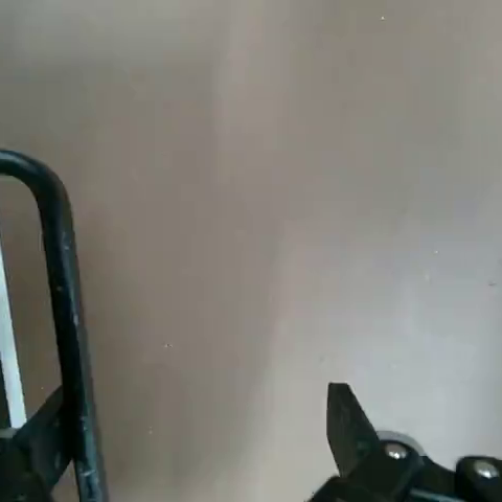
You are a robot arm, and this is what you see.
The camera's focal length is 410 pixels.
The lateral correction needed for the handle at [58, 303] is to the left.
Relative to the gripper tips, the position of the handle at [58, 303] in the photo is higher.
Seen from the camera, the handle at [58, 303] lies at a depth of 11.3cm.
